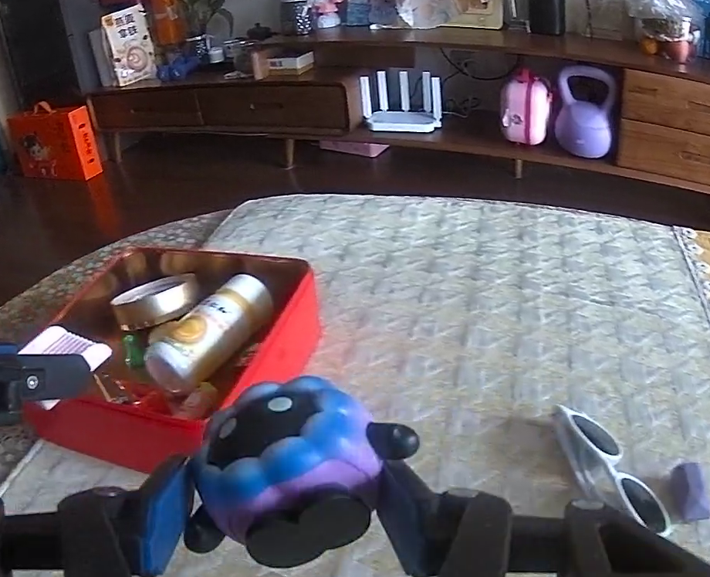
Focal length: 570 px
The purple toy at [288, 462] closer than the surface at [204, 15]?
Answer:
Yes.
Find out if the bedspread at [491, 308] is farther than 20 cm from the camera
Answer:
Yes.
